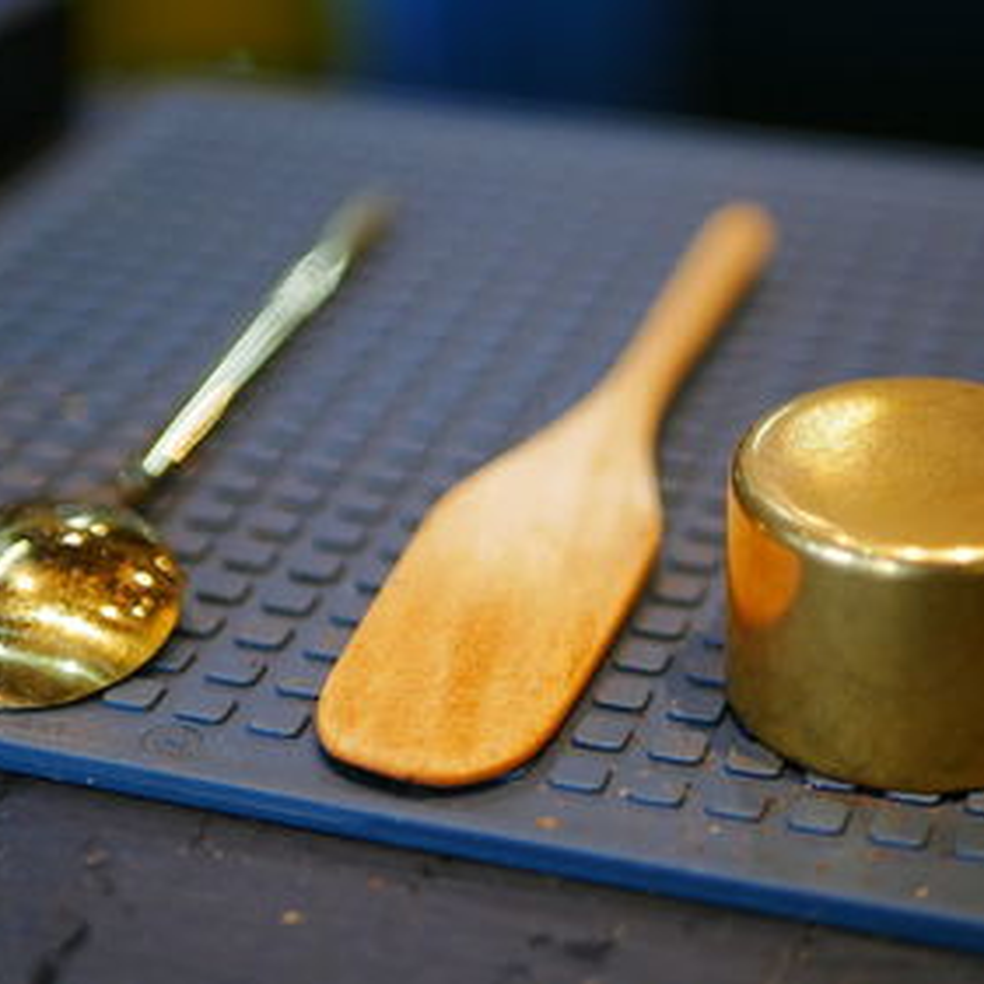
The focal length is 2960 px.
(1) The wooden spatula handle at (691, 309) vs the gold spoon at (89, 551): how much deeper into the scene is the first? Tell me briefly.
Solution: Roughly 103 millimetres farther from the camera.
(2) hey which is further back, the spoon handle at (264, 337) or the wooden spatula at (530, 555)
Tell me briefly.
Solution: The spoon handle is deeper.
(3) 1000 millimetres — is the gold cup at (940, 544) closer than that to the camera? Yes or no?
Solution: yes
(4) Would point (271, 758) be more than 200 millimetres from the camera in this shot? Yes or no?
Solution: yes
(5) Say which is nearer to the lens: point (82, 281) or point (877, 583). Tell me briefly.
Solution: It's point (877, 583).
